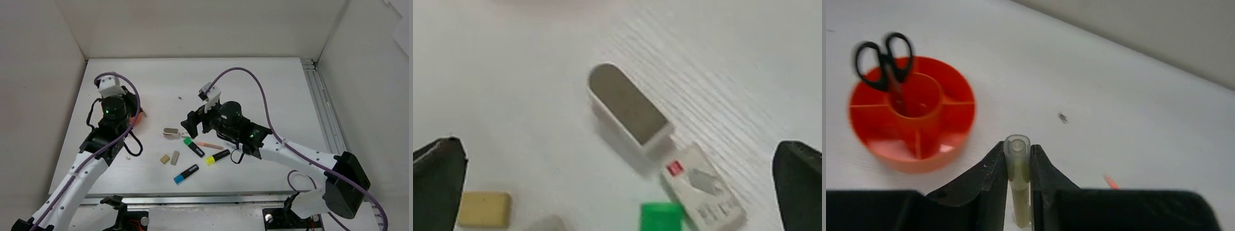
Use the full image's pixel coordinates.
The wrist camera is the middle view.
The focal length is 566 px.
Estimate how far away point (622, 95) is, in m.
0.359
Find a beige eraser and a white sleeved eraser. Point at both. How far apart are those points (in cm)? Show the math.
Beige eraser: pixel (485, 210), depth ≈ 36.3 cm
White sleeved eraser: pixel (704, 191), depth ≈ 34.4 cm
Gap in the image plane ≈ 13.9 cm
Depth gap = 36.3 - 34.4 = 1.9 cm
Straight-line distance = sqrt(gap in the image plane^2 + depth gap^2) = sqrt(13.9^2 + 1.9^2) = 14.0 cm
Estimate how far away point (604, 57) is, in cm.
41.5
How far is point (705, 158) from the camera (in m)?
0.353
